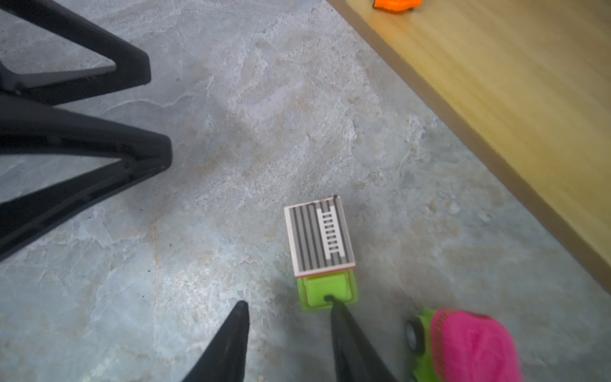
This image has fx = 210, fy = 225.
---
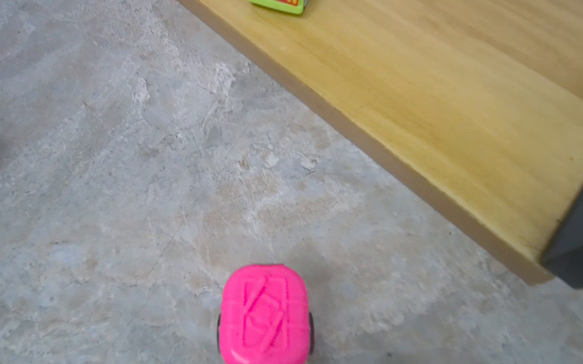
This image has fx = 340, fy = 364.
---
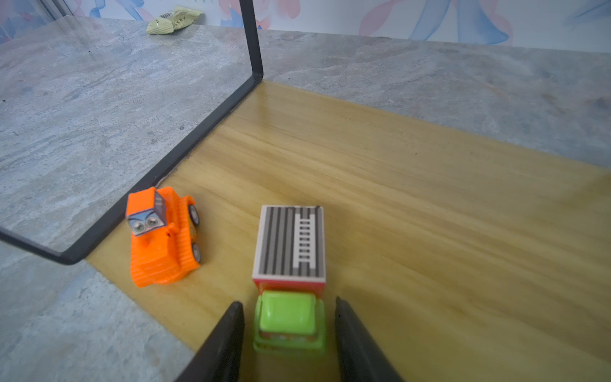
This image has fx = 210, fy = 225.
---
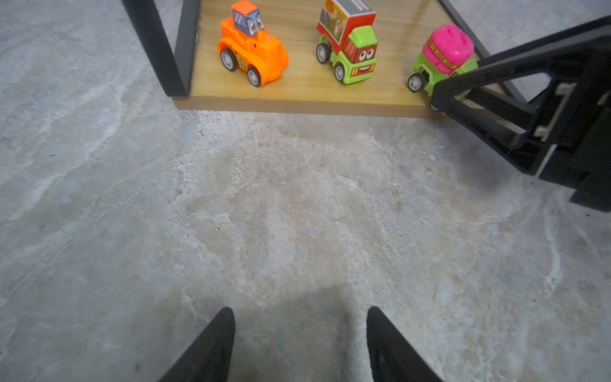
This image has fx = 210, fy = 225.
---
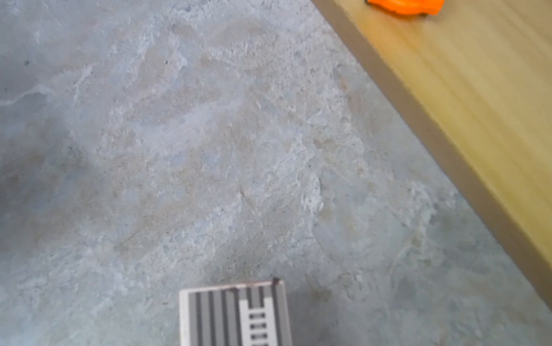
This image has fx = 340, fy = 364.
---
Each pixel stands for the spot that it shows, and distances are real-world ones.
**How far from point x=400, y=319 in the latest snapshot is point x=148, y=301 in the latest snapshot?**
3.4 inches

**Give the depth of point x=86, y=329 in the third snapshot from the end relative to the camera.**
4.4 inches

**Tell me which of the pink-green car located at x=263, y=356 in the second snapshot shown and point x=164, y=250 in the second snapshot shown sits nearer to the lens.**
the pink-green car located at x=263, y=356 in the second snapshot shown

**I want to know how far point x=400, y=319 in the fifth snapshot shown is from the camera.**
4.6 inches

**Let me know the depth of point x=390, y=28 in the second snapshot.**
6.9 inches

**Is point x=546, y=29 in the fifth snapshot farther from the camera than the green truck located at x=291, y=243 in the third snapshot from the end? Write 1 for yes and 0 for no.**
1

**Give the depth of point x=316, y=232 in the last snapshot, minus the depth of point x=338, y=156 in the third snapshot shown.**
-1.2 inches

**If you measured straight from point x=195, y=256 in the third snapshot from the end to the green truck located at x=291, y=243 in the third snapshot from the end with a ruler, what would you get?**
2.3 inches

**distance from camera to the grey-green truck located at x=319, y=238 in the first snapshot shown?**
3.7 inches

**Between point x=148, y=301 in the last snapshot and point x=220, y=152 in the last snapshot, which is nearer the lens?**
point x=148, y=301 in the last snapshot

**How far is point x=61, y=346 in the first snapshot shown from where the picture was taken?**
5.0 inches

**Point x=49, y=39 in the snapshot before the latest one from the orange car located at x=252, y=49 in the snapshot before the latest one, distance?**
6.1 inches

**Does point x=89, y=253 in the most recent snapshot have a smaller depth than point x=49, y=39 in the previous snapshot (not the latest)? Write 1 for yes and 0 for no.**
1

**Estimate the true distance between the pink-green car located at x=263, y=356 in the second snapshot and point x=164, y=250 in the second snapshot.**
2.6 inches

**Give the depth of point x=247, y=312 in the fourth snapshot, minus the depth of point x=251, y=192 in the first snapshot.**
-1.4 inches

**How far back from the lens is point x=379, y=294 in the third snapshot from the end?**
4.1 inches

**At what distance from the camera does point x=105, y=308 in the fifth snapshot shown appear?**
4.2 inches

